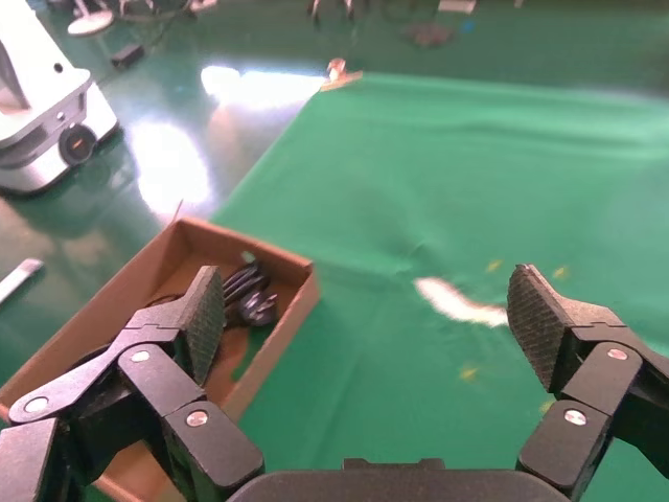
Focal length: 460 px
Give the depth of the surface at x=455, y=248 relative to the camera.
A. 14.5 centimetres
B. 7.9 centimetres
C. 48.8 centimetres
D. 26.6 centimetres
C.
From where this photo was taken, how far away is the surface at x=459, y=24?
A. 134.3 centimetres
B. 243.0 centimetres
B.
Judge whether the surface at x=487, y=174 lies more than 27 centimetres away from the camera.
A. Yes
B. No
A.
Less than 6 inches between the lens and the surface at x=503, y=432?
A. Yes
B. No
B.
